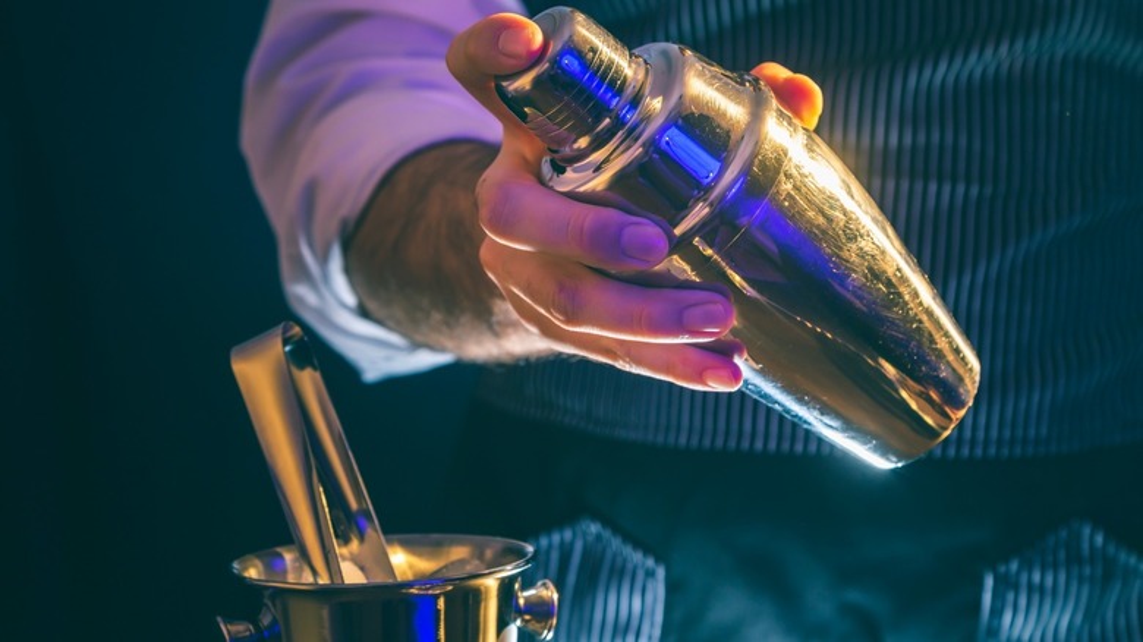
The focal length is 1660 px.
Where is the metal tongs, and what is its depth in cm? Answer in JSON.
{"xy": [309, 458], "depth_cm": 68.7}
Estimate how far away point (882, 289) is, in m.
0.685
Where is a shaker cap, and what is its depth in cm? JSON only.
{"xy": [570, 79], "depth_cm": 61.7}
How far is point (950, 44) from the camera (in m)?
0.984
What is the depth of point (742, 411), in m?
1.018
